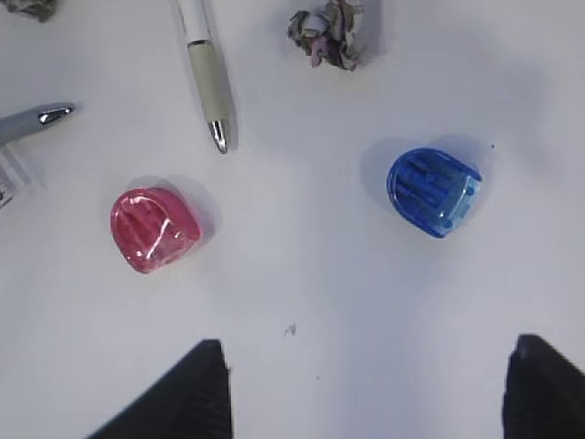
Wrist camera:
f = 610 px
### Measure the width of the blue pencil sharpener from the image.
4.0 cm.

### For the log: distance between the white pen at x=210, y=78 and the small paper scrap at x=323, y=31?
6.4 cm.

### What's the depth of the small paper scrap at x=323, y=31 in this frame?
27.7 cm.

### What's the depth to the blue pencil sharpener?
28.1 cm.

